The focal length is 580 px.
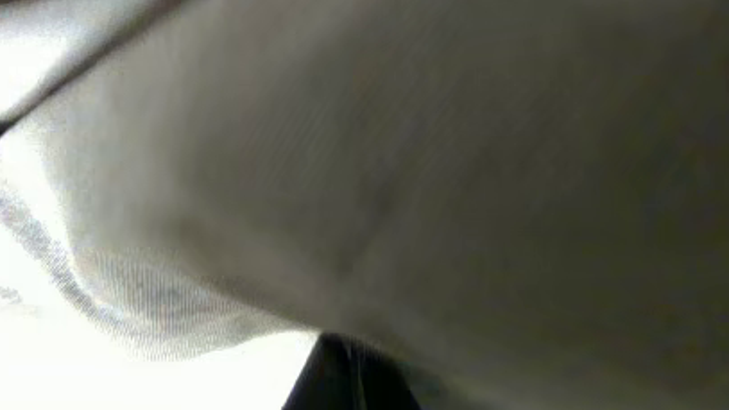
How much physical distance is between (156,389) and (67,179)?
5.1 centimetres

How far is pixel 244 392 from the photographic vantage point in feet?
0.397

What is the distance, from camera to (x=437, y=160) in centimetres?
8.6

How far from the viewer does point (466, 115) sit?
0.081 m

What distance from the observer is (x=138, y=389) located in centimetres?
13.6

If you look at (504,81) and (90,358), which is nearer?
(504,81)

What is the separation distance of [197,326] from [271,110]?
0.050 m

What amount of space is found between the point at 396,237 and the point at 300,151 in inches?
0.82

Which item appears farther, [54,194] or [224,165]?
[54,194]

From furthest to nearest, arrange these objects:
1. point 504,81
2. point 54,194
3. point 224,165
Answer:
point 54,194, point 224,165, point 504,81

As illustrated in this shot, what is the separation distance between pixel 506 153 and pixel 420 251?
2.1 cm

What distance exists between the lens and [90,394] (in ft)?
0.479

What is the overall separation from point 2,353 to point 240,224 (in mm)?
93

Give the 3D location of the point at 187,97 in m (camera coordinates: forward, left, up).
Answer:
(0.100, 0.031, 0.019)

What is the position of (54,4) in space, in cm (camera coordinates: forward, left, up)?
(10.3, 5.7, 3.7)

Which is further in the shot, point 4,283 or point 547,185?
point 4,283

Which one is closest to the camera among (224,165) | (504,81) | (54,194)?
(504,81)

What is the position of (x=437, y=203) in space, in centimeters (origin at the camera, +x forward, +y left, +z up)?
(8.8, -1.1, 0.0)

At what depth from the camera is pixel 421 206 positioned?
0.089 metres

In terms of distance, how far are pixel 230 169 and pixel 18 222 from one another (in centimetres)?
6.3

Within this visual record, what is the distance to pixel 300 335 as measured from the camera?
10.9 cm

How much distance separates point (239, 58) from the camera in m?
0.092

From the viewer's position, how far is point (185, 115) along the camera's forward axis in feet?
0.333
